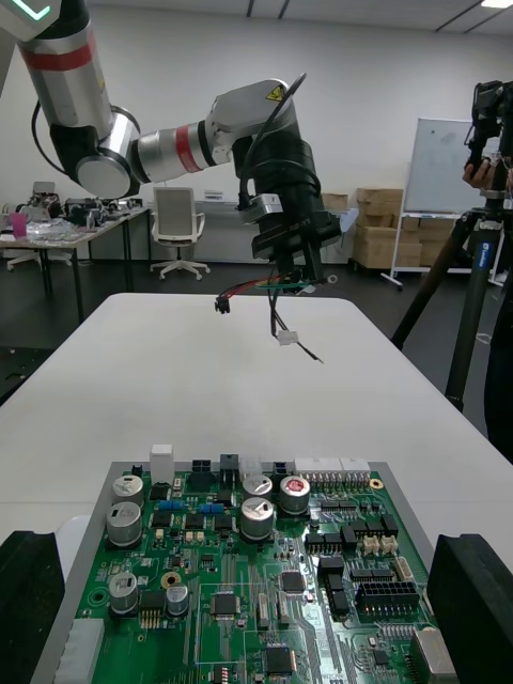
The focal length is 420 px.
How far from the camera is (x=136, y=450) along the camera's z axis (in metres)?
0.539

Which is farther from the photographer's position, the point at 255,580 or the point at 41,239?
the point at 41,239

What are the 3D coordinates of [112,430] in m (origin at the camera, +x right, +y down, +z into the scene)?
(-0.190, 0.120, 0.578)

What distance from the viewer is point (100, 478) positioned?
1.588 feet

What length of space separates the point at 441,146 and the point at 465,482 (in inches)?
174.56

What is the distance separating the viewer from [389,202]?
4.573 metres

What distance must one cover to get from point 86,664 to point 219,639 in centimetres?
5.3

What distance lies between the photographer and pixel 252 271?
4.707m

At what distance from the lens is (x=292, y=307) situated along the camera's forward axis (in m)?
1.181

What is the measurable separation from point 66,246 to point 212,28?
11.166 ft

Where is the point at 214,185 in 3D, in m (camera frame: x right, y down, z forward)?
(-0.401, -1.746, 4.637)

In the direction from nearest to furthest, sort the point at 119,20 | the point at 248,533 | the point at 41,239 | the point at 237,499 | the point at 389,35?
the point at 248,533
the point at 237,499
the point at 41,239
the point at 119,20
the point at 389,35

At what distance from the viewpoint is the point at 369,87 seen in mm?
4512

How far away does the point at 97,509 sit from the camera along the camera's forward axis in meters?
0.239

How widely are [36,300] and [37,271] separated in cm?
111.7

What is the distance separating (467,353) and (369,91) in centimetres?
456.5

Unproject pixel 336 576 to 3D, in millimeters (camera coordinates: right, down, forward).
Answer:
(42, 114, 204)

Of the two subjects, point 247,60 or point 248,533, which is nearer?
point 248,533

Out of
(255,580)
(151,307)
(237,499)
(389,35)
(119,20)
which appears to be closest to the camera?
(255,580)

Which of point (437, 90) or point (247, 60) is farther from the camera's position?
point (437, 90)

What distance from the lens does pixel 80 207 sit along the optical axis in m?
2.886

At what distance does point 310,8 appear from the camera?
4.076 meters
